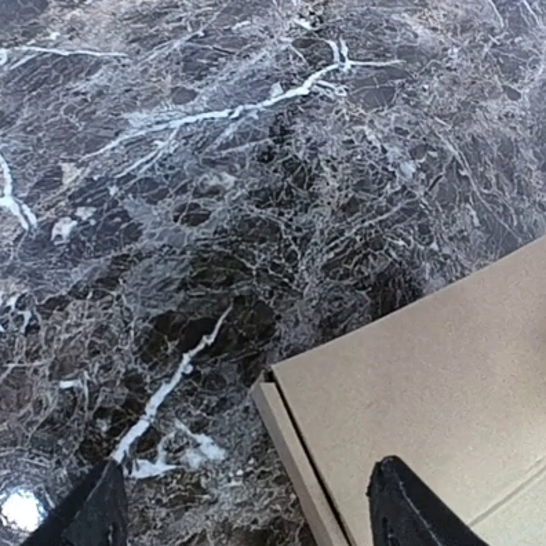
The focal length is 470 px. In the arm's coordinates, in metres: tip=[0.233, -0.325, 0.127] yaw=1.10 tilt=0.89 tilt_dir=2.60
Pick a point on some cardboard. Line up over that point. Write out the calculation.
Cardboard: pixel (513, 383)
Going straight down, the gripper lands at: (230, 468)
Error right in the image ≈ 0.109 m
Error up in the image ≈ 0.025 m
Image right, in the arm's axes = (cos(yaw), sin(yaw)) = (cos(1.10), sin(1.10)) = (0.454, 0.891)
Image up, in the arm's axes = (-sin(yaw), cos(yaw)) = (-0.891, 0.454)
Move = error right × image right + error up × image up = 0.109 × (0.454, 0.891) + 0.025 × (-0.891, 0.454) = (0.027, 0.108) m
Goal = tip + move = (0.233, -0.325) + (0.027, 0.108) = (0.260, -0.217) m
Distance to move = √(0.027² + 0.108²) = 0.111 m
Lined up already (within 0.02 m)? 0.111 ≥ 0.02, so no
